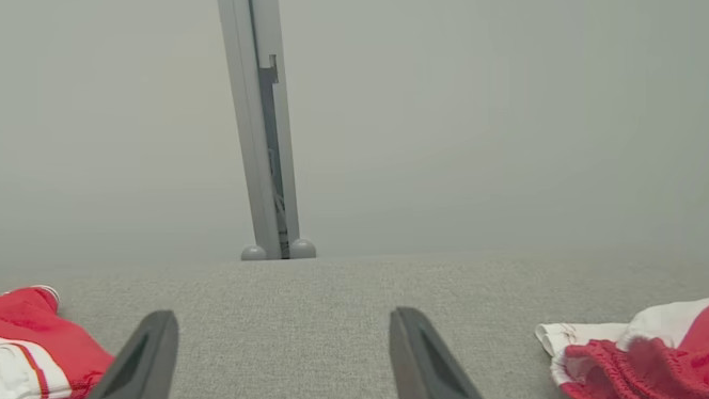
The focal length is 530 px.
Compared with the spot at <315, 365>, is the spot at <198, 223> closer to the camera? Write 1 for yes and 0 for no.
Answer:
0
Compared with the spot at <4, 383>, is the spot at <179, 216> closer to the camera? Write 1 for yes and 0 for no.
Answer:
0
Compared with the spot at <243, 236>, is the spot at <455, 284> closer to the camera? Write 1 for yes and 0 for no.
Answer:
1
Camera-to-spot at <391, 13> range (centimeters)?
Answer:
Roughly 68.6 cm
